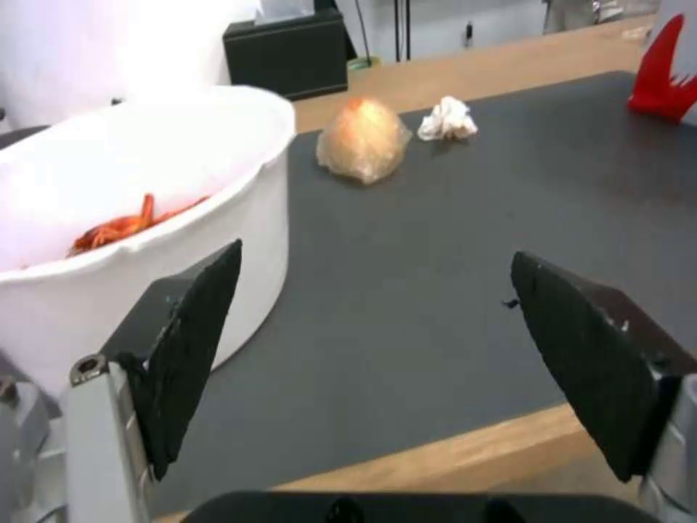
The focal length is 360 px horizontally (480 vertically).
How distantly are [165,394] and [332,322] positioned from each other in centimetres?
16.5

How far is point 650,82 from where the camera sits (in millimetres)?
410

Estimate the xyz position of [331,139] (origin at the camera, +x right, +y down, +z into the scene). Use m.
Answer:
(-0.016, -0.095, 0.368)

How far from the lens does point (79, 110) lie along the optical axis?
672 millimetres

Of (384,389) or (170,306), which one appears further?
(384,389)

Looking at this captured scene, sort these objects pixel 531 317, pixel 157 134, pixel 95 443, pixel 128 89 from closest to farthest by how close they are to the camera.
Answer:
pixel 95 443, pixel 531 317, pixel 157 134, pixel 128 89

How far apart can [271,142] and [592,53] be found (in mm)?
646

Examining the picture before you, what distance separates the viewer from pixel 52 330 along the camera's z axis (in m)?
0.163

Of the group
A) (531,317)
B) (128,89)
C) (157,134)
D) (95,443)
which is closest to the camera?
(95,443)

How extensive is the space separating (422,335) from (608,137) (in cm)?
32.0

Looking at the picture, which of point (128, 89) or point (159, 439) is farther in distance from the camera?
point (128, 89)

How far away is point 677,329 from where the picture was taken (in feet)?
0.684

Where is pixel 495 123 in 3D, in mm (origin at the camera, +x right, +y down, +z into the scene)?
(187, -132, 446)

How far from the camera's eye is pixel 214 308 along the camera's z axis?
10.6 cm

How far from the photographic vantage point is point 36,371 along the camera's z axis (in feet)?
0.604

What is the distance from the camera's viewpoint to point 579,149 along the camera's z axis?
0.376 m

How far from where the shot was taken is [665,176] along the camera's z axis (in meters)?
0.319

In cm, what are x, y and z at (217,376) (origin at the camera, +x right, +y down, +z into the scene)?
(-8.1, 5.4, 22.1)

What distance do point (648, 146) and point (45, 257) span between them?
550mm

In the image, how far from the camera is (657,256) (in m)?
0.252

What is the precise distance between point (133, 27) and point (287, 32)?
30.2 cm

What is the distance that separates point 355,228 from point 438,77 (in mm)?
402

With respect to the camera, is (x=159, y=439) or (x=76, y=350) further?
(x=76, y=350)
